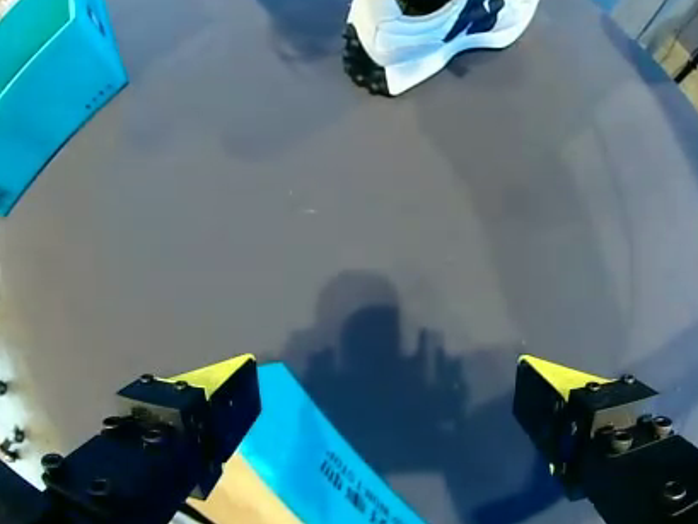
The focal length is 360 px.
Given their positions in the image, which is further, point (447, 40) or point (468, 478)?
point (447, 40)

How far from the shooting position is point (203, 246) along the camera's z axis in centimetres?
32.8

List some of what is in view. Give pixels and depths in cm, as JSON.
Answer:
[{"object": "shoe", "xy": [444, 21], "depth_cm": 27.3}, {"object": "box wall", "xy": [357, 506], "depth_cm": 19.8}]

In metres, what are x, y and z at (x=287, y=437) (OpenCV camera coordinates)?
(-0.041, 0.111, 0.207)

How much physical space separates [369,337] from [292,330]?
0.066 meters

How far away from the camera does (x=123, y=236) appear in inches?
13.31

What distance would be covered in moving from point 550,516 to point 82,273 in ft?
1.825

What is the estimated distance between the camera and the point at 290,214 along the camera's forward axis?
326 mm

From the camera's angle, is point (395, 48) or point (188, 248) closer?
point (395, 48)

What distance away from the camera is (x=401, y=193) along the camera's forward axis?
32.1 centimetres

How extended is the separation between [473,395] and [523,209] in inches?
6.97

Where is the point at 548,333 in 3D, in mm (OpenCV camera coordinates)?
(177, 69, 286)

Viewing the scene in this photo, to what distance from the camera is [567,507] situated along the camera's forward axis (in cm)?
24.9

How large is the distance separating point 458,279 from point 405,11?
25.3 cm

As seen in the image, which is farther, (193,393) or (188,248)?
(188,248)

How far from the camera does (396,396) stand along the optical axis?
0.289 meters

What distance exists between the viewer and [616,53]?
1.097ft

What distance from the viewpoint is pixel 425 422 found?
11.13 inches
